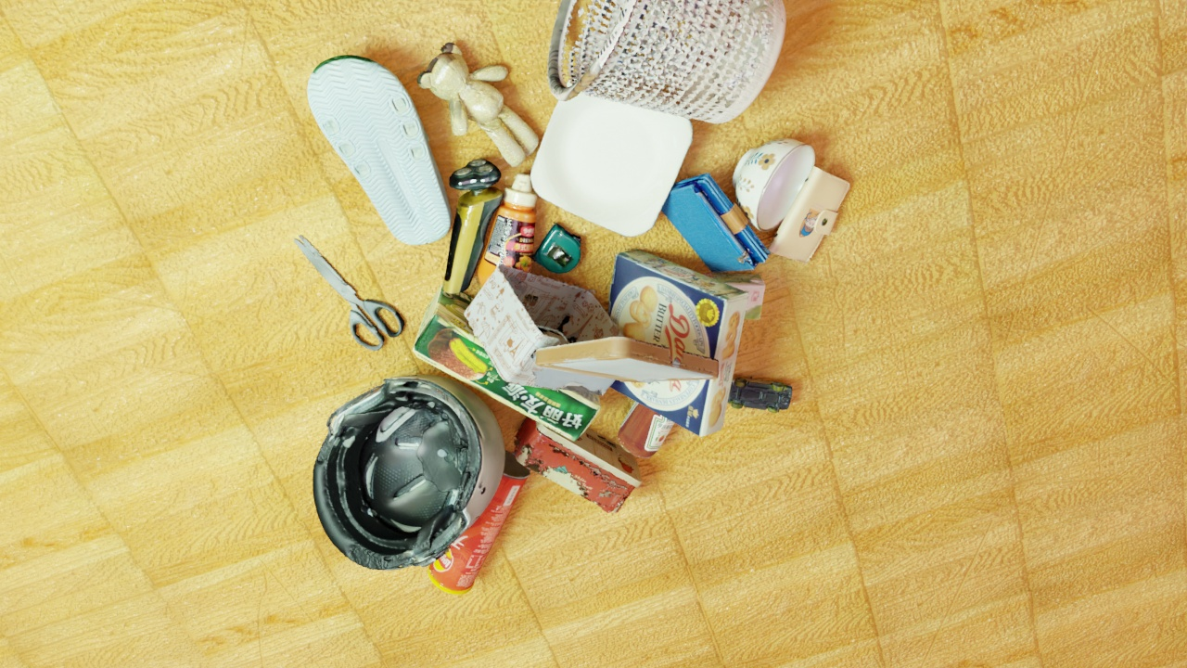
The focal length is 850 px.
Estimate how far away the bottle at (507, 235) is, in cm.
104.3
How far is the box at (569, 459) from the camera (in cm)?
115.8
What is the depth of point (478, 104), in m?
0.950
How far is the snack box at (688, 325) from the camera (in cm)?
105.4
